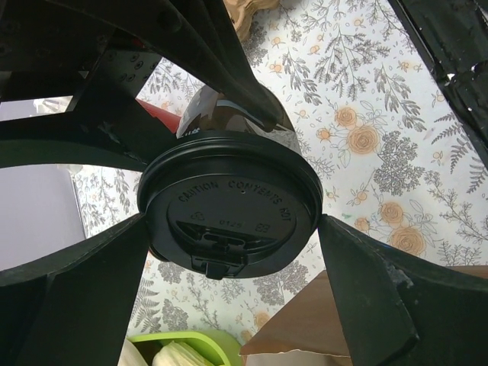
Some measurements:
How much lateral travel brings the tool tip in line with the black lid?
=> Close to 0.2 cm left.
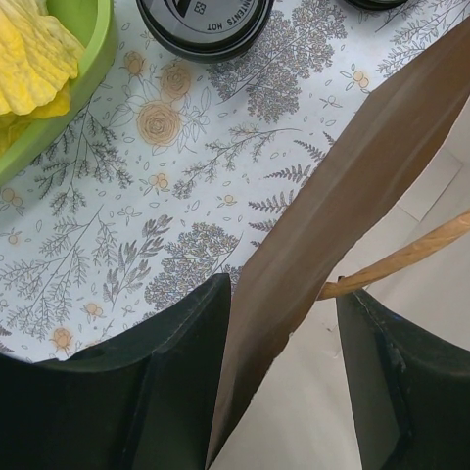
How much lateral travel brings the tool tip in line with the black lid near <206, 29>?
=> Close to 5.1 cm left.
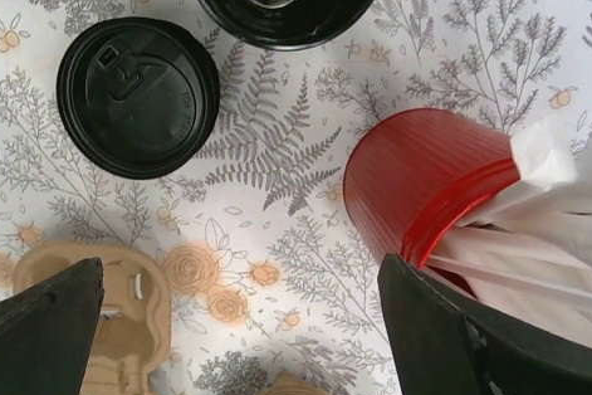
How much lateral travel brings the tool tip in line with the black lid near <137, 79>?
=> Close to 6.2 cm left.
